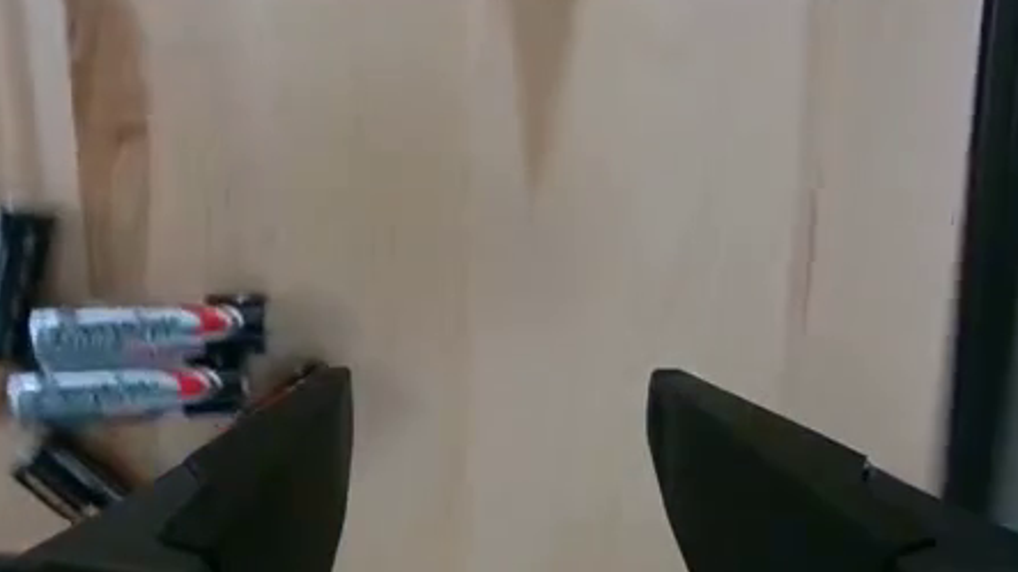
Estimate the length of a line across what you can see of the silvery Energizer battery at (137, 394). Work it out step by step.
Real size ≈ 5.4 cm
Opposite edges: (8, 400), (244, 390)
Size in the image = √((244 - 8)² + (400 - 390)²) = 236 px
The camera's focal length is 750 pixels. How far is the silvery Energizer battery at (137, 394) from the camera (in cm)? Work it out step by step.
Distance from the camera = focal length × real size / size in the image = 750 × 5.4 / 236 = 17.2 cm
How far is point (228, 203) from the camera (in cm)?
18.4
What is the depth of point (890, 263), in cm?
21.5
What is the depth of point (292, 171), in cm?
18.6
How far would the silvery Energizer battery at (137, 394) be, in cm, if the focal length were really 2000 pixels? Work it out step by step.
Distance from the camera = focal length × real size / size in the image = 2000 × 5.4 / 236 = 45.8 cm
